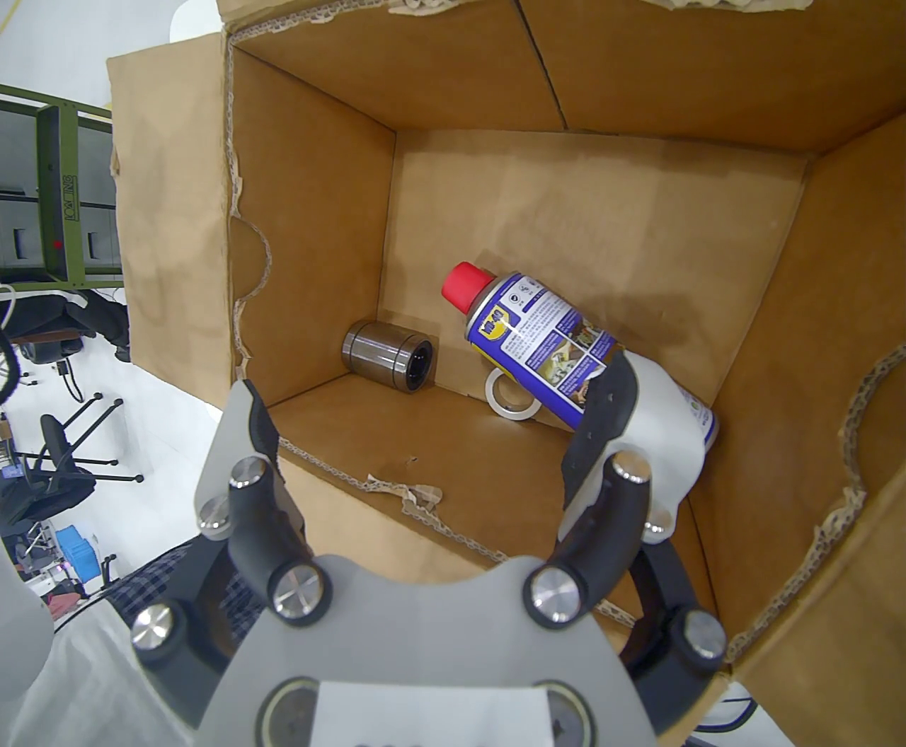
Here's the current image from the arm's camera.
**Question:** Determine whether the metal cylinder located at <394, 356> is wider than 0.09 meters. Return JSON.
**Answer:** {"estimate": false}

